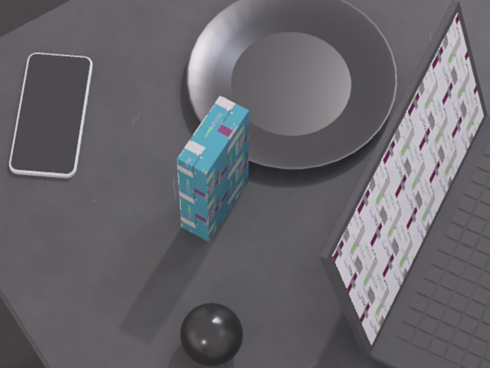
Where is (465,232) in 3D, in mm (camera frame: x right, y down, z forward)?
(244, 54, 1736)

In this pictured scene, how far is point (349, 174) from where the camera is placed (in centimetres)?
178.3

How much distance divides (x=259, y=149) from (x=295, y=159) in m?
0.042

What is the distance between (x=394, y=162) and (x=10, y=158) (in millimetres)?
457

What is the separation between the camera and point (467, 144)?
177.1cm

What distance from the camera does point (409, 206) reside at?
1666 mm

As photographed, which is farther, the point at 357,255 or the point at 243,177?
the point at 243,177

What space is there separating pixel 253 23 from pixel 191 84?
116mm

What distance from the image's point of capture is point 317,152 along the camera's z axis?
177.9cm

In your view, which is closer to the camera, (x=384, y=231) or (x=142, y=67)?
(x=384, y=231)

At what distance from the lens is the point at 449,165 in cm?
173.9

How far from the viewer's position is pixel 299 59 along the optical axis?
1.847 metres

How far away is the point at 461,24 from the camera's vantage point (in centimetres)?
166.8

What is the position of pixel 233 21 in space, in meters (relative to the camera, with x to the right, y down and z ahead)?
(-0.013, -0.192, 1.857)

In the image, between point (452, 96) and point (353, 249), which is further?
point (452, 96)

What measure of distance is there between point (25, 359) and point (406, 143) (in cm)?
102.5

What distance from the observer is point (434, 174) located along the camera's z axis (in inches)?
67.14
